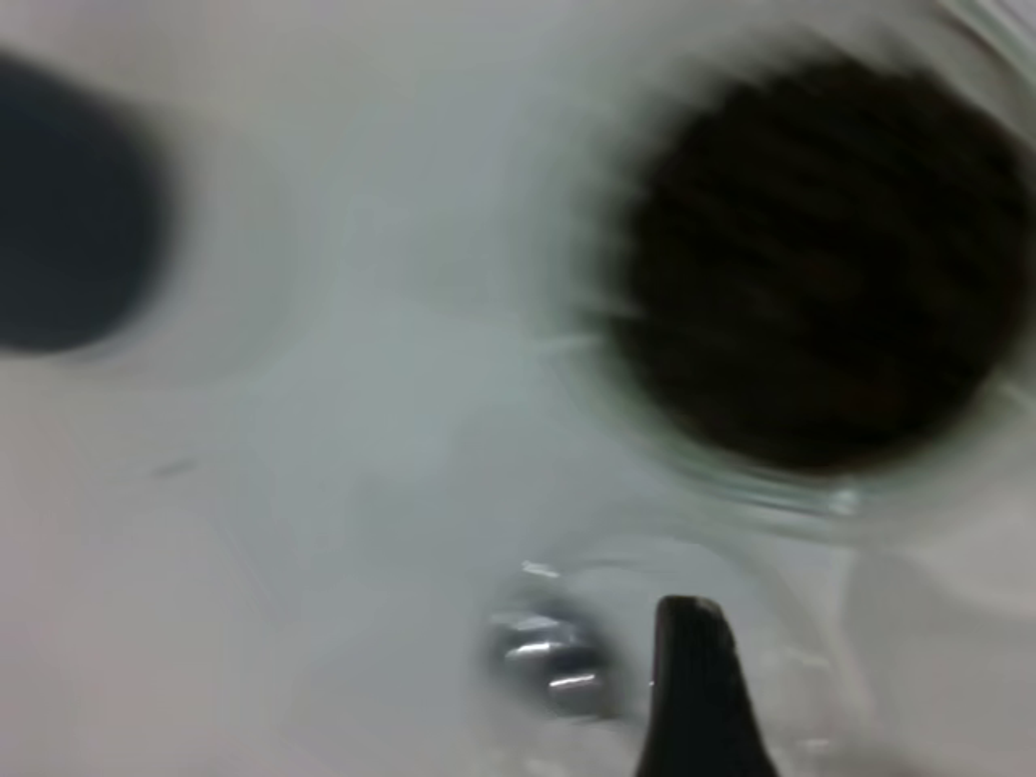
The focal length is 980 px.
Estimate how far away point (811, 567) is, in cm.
22.9
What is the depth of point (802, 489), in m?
0.230
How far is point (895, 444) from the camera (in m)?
0.221
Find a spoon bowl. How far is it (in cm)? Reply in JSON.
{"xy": [543, 658], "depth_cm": 25.3}
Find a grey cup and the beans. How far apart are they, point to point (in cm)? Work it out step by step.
Grey cup: pixel (63, 201), depth ≈ 29.1 cm
Beans: pixel (827, 261), depth ≈ 23.0 cm
Difference across the image ≈ 20.6 cm
Depth difference = 29.1 - 23.0 = 6.1 cm
Total distance = √(difference across the image² + depth difference²) = √(20.6² + 6.1²) = 21.5 cm
